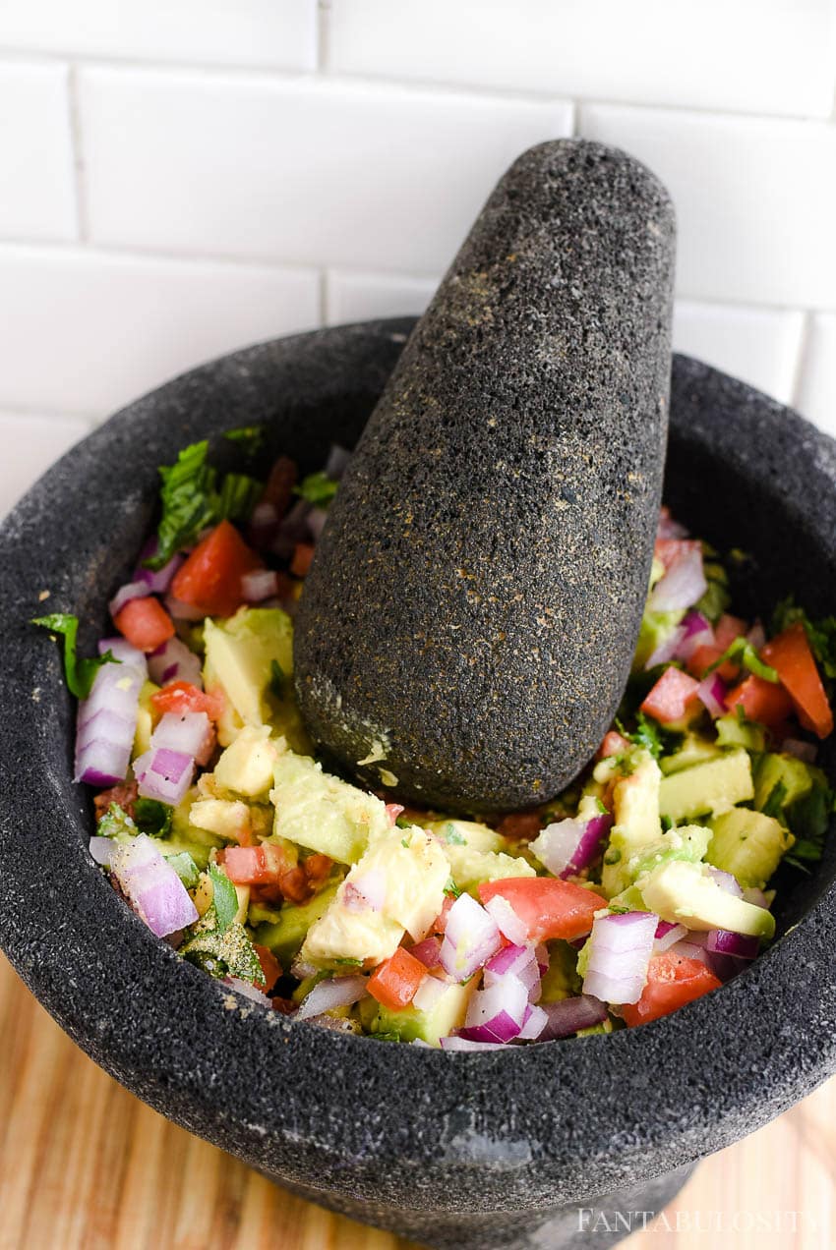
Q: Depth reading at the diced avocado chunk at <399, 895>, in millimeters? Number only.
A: 418
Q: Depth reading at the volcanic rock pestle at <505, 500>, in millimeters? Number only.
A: 423
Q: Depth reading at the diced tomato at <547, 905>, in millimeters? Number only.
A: 429
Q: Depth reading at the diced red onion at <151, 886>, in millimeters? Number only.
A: 427
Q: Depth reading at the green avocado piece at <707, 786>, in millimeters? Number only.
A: 465
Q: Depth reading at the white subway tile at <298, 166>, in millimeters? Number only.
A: 519
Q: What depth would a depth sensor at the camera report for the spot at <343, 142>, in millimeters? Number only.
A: 513
